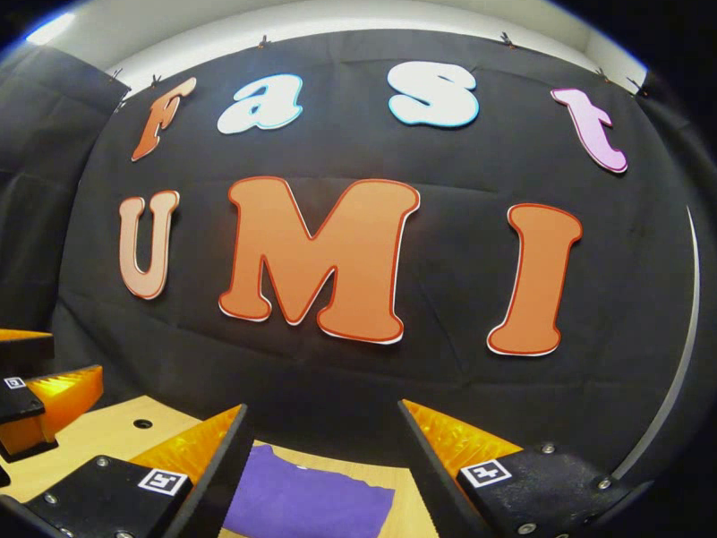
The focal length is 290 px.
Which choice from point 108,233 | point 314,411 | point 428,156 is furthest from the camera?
point 108,233

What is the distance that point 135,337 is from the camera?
573mm

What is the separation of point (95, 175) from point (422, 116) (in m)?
0.972

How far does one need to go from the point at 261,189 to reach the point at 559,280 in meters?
0.574

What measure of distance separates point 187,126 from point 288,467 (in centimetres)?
95.1

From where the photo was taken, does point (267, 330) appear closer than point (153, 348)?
Yes

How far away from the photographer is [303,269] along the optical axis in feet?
1.583

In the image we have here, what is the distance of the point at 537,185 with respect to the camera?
434mm

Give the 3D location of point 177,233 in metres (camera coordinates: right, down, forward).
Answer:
(-0.388, -0.097, 0.533)

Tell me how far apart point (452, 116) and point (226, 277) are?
569 millimetres

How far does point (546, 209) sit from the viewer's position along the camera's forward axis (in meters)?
0.429

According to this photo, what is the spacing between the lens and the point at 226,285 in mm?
516

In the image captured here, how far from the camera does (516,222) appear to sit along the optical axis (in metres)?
0.438

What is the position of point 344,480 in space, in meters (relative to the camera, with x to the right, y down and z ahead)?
(-0.007, 0.494, 0.446)

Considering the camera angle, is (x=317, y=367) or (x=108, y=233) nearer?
(x=317, y=367)

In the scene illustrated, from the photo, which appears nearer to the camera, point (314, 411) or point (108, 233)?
point (314, 411)

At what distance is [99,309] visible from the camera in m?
0.570

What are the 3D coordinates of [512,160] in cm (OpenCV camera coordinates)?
(29.1, -22.7, 44.2)

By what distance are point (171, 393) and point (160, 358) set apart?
0.396 feet

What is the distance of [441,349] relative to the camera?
468 mm

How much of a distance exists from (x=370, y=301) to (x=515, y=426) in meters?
0.450

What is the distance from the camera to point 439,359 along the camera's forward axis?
1.543 feet

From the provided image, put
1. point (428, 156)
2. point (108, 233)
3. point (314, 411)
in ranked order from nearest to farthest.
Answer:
1. point (428, 156)
2. point (314, 411)
3. point (108, 233)
